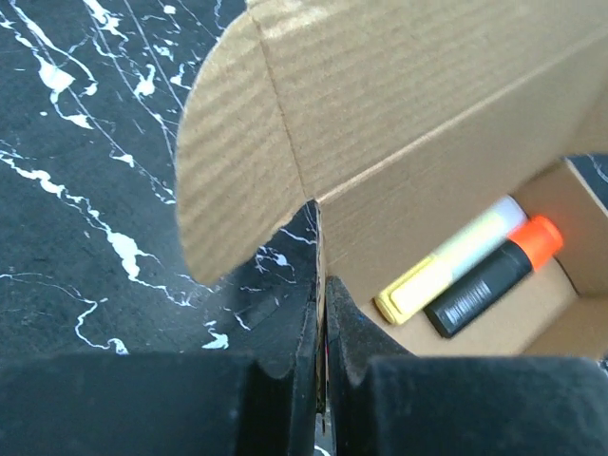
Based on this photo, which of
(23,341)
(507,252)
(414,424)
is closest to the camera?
(414,424)

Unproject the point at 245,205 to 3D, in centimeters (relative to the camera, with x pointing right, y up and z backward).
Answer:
(-1.3, 0.5, -9.4)

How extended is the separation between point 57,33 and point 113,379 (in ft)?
0.92

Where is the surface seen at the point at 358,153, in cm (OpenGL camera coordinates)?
(1.4, 1.9, -10.7)

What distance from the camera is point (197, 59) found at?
10.24 inches

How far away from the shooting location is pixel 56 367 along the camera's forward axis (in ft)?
0.11

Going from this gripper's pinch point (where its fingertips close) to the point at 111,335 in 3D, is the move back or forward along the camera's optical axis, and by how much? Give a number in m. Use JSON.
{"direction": "forward", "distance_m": 0.070}

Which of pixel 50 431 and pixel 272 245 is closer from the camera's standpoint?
pixel 50 431

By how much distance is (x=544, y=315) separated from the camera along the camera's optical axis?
0.26m

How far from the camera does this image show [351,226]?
5.14 inches

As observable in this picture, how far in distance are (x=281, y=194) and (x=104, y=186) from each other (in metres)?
0.17

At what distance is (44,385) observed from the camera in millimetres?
33

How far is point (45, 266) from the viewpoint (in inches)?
8.70

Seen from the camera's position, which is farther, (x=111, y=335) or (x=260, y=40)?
(x=111, y=335)

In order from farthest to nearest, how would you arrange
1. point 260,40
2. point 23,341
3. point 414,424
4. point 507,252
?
1. point 507,252
2. point 23,341
3. point 260,40
4. point 414,424

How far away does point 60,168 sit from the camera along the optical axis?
233mm

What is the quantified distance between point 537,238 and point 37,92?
30.9 cm

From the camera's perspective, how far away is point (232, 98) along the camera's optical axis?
0.08m

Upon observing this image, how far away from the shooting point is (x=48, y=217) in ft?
0.74

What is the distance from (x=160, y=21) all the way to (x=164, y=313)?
180 mm

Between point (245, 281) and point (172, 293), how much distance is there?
0.130ft

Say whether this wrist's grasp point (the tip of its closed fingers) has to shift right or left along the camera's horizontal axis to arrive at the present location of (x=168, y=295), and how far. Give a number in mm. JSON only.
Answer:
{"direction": "left", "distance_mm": 80}

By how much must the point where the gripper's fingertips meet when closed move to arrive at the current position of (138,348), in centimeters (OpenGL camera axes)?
(-9.4, -4.4, -7.1)

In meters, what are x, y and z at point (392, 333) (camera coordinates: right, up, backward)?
(0.053, -0.063, -0.240)

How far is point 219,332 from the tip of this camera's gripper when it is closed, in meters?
0.10

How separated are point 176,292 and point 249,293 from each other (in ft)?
0.13

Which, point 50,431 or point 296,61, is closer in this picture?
point 50,431
